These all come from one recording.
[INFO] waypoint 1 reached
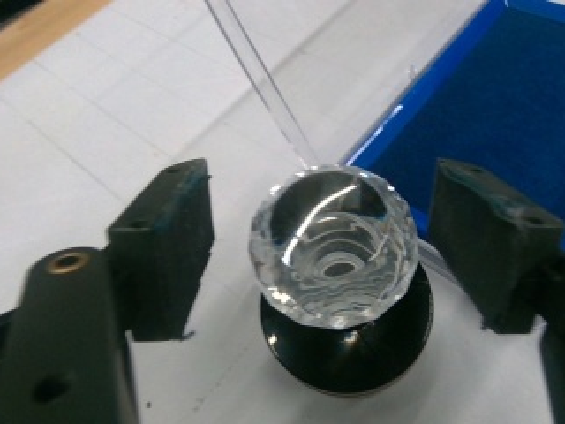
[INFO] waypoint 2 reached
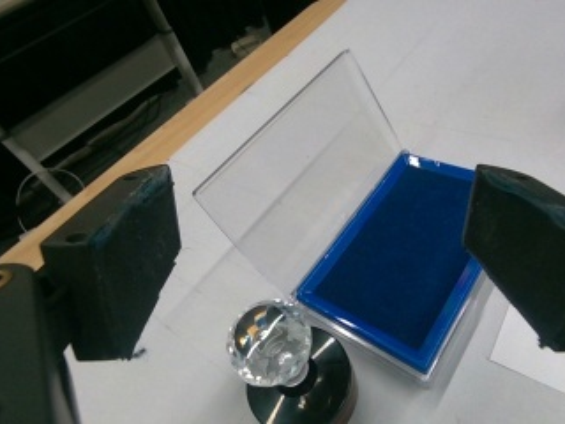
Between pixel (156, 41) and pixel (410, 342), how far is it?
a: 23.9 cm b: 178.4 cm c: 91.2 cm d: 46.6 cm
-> b
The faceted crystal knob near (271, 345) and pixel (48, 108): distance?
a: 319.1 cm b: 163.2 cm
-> b
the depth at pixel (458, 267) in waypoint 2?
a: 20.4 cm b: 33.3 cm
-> a
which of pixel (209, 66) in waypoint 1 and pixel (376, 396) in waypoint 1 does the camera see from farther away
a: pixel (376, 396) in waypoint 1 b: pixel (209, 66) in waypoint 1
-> b
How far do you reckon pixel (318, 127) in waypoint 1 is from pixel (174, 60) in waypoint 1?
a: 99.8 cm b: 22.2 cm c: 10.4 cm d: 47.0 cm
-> c
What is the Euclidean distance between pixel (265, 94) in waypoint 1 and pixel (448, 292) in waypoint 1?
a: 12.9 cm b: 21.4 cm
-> a
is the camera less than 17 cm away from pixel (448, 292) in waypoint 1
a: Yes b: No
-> a
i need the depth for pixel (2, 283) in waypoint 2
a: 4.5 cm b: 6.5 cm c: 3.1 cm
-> b
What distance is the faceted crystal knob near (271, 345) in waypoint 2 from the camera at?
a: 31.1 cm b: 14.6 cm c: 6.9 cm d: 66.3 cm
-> b
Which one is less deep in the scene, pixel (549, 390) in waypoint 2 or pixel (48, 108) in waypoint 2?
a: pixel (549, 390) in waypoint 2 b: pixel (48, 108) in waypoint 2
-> a
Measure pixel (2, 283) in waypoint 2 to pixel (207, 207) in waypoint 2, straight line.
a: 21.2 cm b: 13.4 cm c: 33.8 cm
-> b
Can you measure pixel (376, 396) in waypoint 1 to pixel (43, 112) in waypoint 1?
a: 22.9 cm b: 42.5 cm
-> a
